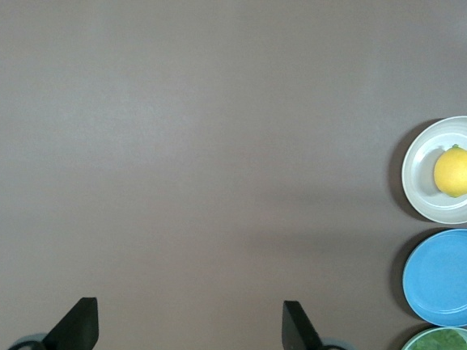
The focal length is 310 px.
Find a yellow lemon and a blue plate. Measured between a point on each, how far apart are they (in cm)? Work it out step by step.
Yellow lemon: pixel (452, 163), depth ≈ 53.7 cm
Blue plate: pixel (435, 270), depth ≈ 60.4 cm
Gap in the image plane ≈ 20.1 cm
Depth gap = 60.4 - 53.7 = 6.7 cm
Distance = sqrt(gap in the image plane^2 + depth gap^2) = sqrt(20.1^2 + 6.7^2) = 21.2 cm
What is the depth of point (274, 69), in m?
0.576
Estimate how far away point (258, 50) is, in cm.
57.2
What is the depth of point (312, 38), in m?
0.567
